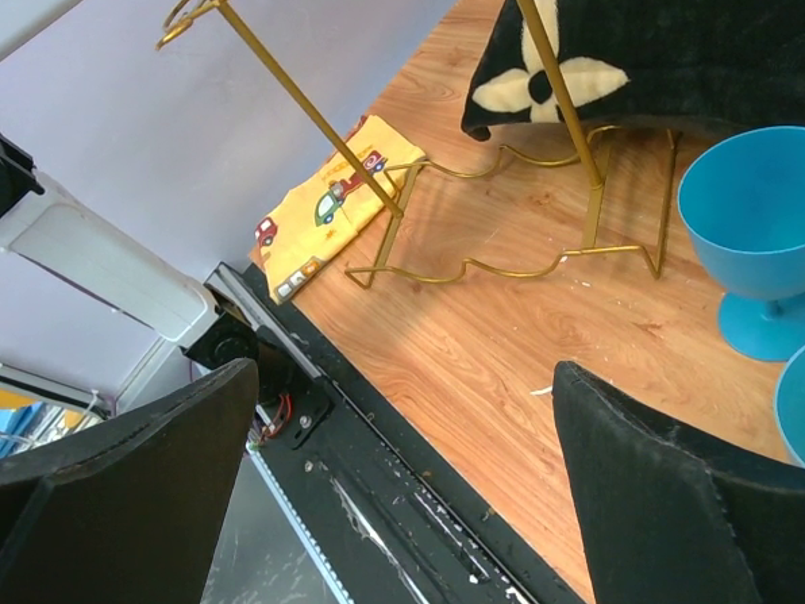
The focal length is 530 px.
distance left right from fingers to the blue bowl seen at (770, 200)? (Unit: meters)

Just about 0.220 m to the right.

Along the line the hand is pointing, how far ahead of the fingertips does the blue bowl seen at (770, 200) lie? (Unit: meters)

I'd say 0.176 m.

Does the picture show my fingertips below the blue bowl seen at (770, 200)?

Yes.

